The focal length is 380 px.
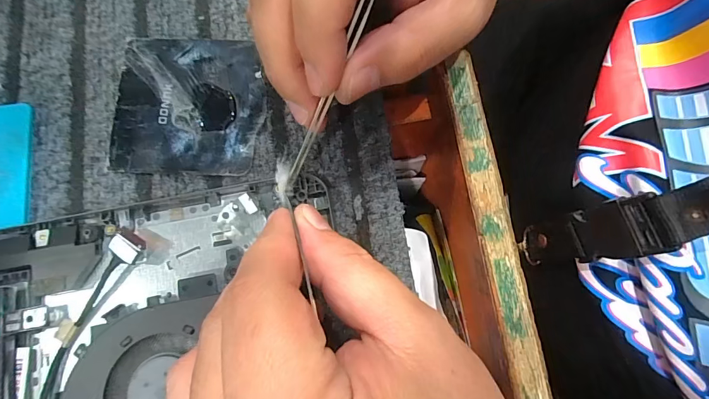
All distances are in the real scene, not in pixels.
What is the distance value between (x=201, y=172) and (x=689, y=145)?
0.268m

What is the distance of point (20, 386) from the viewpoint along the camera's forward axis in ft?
0.557

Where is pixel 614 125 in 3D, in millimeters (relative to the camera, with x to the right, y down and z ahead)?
(157, -44, 232)

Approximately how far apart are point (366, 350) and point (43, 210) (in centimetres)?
18.4

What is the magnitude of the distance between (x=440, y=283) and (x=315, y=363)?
0.170 metres

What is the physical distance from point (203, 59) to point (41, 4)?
0.344 ft

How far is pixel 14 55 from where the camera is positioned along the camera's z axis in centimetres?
21.3

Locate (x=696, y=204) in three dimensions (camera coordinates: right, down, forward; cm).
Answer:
(16.4, 0.2, 18.5)

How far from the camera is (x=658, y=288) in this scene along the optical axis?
204 mm

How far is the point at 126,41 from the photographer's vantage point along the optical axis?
0.213 m

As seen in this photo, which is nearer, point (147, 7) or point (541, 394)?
point (541, 394)

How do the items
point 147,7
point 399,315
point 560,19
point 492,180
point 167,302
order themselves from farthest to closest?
point 560,19, point 147,7, point 492,180, point 167,302, point 399,315

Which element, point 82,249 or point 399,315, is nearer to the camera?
point 399,315

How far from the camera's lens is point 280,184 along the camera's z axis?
180 millimetres

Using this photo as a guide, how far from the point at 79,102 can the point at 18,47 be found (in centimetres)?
5.2

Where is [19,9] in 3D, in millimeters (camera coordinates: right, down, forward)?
(-193, -109, 221)

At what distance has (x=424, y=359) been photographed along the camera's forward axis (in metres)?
0.108

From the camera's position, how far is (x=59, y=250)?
0.175 metres

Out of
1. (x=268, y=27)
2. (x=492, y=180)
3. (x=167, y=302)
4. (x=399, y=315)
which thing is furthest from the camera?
(x=492, y=180)

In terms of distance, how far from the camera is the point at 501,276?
0.186 m

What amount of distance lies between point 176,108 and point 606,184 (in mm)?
253

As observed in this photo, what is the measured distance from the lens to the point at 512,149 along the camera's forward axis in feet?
1.234

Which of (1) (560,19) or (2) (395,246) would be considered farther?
(1) (560,19)
